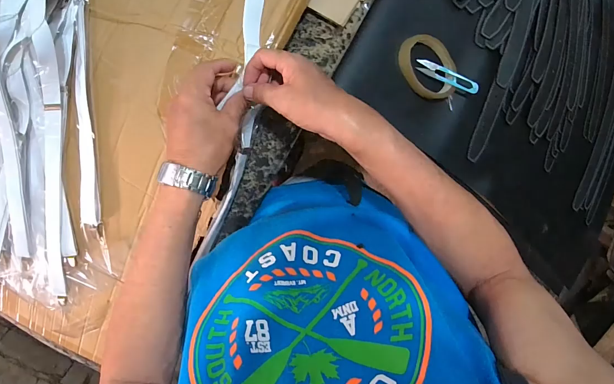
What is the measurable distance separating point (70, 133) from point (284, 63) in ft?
1.020

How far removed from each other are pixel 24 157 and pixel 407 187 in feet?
1.644

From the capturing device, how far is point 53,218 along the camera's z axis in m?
0.397

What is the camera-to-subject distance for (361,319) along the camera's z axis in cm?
24.2

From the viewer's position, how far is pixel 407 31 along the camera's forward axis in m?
0.491

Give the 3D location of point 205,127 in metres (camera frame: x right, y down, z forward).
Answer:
(-0.094, -0.063, 0.313)

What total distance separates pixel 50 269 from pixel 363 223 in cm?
46.7

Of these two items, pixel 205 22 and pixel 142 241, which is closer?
pixel 142 241

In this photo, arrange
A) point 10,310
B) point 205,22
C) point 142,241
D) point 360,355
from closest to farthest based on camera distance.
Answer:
point 360,355, point 142,241, point 205,22, point 10,310

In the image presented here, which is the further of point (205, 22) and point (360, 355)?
point (205, 22)

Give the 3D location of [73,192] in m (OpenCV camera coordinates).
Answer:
(-0.332, -0.009, 0.408)

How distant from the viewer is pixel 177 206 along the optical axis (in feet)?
0.988

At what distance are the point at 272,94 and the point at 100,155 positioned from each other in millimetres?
261

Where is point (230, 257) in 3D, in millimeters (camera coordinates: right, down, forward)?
(-72, 63, 316)

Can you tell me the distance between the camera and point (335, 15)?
1.374 feet

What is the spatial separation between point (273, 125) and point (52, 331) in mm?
543

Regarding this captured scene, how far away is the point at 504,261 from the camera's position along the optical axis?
297 millimetres

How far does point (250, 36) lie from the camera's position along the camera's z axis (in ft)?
1.252

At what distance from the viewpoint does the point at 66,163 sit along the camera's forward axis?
0.395 m

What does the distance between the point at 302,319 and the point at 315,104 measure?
18.9 cm

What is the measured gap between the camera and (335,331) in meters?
0.239

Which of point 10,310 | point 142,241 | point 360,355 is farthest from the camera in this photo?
point 10,310
